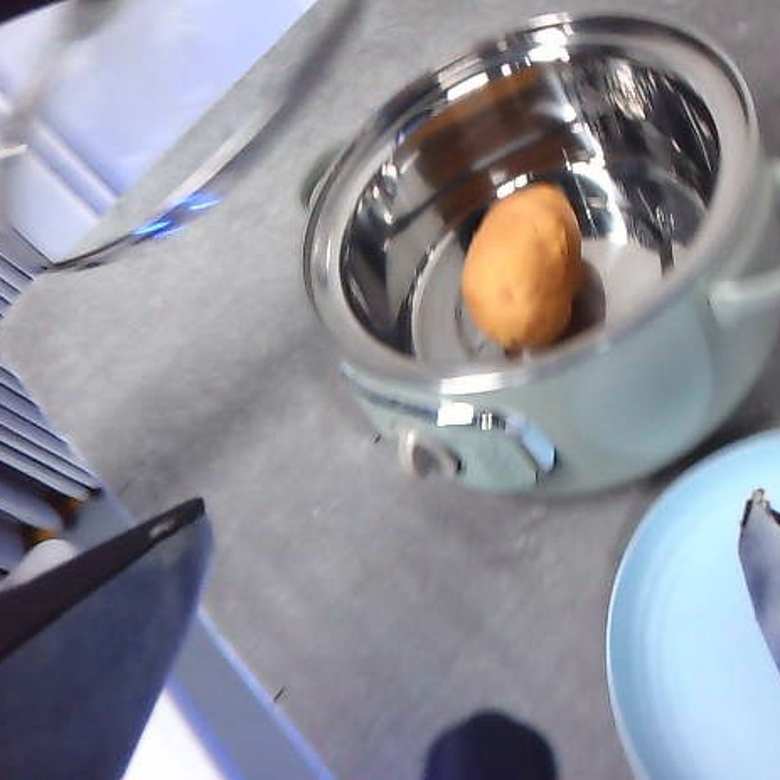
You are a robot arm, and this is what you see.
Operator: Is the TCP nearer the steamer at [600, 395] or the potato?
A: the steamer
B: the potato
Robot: A
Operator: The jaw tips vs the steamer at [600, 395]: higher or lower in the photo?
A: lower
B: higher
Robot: A
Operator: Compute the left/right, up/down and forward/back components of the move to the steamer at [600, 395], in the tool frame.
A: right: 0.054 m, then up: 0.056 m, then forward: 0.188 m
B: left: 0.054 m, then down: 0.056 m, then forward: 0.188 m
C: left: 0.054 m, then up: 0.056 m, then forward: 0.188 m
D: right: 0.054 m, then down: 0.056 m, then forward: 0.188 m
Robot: D
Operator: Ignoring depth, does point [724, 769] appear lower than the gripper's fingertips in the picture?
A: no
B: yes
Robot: B
